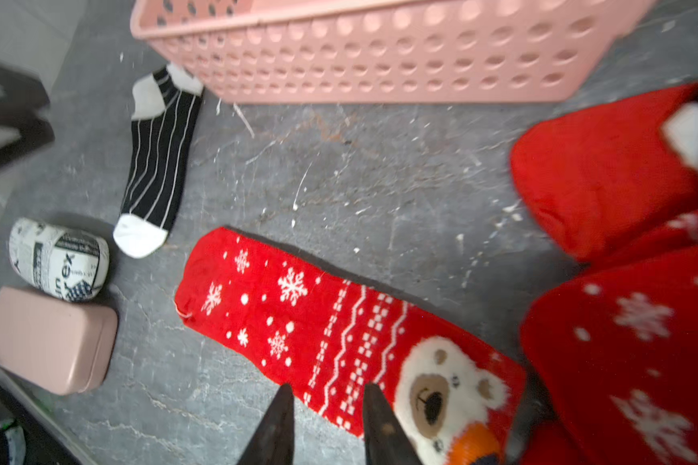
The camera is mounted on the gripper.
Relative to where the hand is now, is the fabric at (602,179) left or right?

right

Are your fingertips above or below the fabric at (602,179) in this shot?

below

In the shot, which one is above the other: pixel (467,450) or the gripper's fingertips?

the gripper's fingertips

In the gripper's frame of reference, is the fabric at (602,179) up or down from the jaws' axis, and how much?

up 5.3 cm

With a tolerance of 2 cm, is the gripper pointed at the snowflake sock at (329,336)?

no

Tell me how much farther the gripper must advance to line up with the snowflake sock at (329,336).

~6.4 cm

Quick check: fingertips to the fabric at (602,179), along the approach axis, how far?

~7.4 cm

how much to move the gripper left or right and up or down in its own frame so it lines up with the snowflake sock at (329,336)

left 0.3 cm / down 3.8 cm

